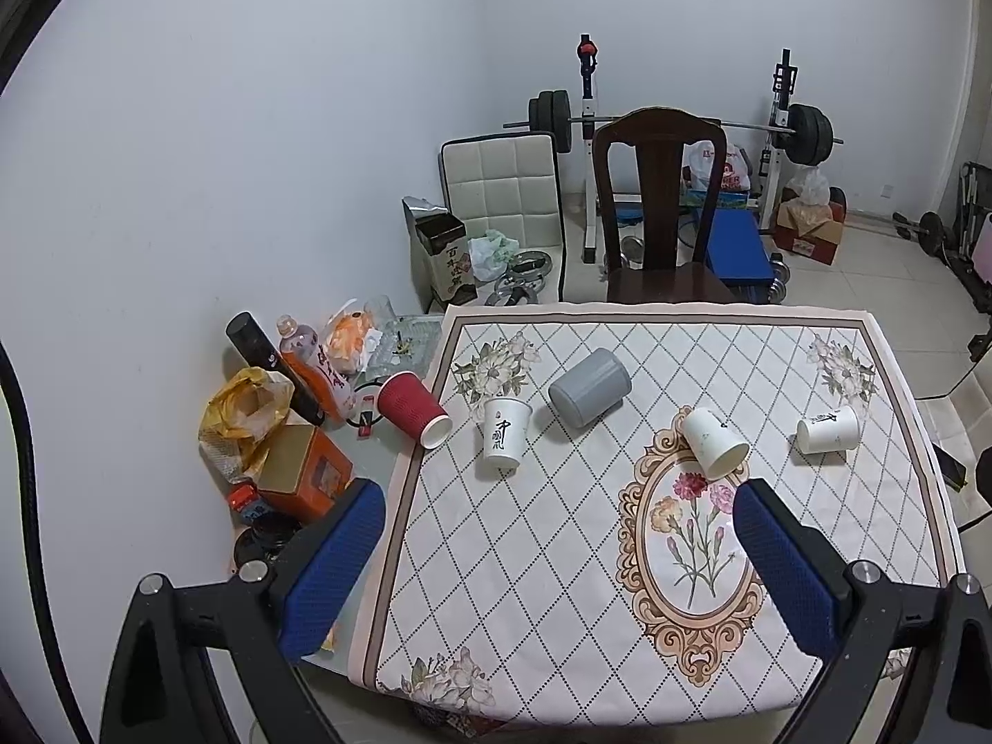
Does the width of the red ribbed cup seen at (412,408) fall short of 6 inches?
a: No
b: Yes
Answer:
b
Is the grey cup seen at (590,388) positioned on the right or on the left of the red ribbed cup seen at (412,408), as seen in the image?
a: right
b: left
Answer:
a
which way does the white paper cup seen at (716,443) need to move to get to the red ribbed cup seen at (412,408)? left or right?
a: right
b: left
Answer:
b
